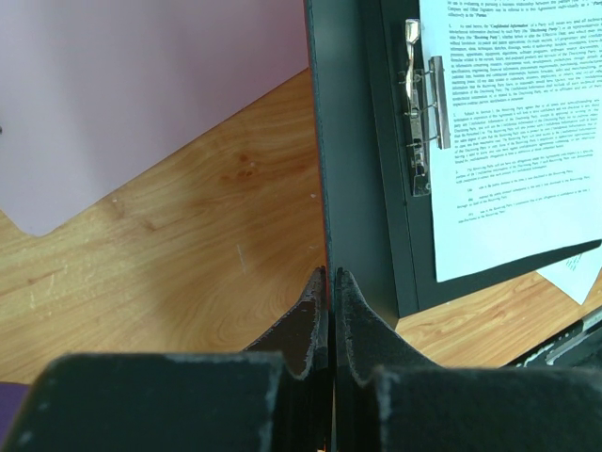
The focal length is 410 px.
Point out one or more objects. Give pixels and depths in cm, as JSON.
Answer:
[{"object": "pink board", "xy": [118, 94], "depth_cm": 26.3}, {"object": "metal clamp", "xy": [426, 114], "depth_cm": 31.9}]

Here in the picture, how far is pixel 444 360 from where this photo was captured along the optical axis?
0.372 metres

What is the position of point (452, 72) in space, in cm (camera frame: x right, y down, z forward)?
(12.4, -12.5, 32.0)

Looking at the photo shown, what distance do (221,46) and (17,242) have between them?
0.578 ft

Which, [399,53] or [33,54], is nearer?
[33,54]

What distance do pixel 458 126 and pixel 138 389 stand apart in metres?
0.345

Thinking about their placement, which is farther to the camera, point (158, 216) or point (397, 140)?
point (397, 140)

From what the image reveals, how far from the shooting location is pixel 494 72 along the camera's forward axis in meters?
0.332

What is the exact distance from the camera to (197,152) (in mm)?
281

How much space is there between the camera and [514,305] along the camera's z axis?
1.272 ft

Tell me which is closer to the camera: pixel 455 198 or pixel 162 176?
pixel 162 176

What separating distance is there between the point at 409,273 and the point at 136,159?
0.227 meters

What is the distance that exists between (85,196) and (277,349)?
0.232 metres

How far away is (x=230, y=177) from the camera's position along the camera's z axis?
29.0cm

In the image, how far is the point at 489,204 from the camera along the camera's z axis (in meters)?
0.355

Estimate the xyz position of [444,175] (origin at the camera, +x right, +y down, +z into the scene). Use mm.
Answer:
(122, -43, 336)

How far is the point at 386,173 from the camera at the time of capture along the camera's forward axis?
31.9 cm

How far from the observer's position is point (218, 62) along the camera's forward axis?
0.906ft
